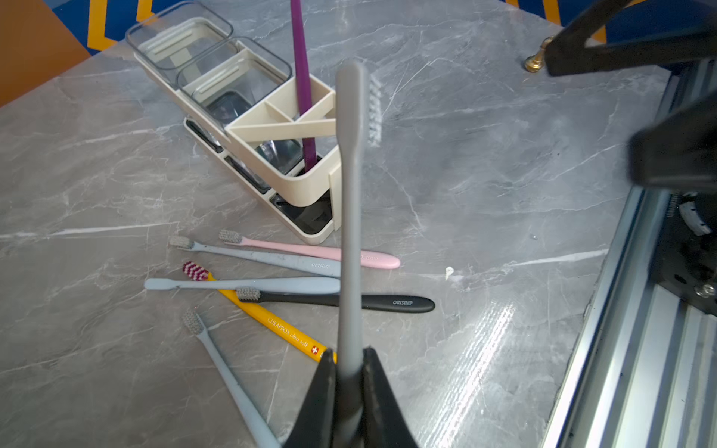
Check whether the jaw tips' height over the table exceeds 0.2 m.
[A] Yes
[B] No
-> B
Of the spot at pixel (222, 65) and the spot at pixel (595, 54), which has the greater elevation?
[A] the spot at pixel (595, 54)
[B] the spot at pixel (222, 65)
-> A
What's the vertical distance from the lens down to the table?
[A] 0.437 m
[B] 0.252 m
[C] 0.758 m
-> B
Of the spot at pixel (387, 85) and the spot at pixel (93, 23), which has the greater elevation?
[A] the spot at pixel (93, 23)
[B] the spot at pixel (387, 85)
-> A
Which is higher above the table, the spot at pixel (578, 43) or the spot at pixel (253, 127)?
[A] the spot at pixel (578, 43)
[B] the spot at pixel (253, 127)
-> A
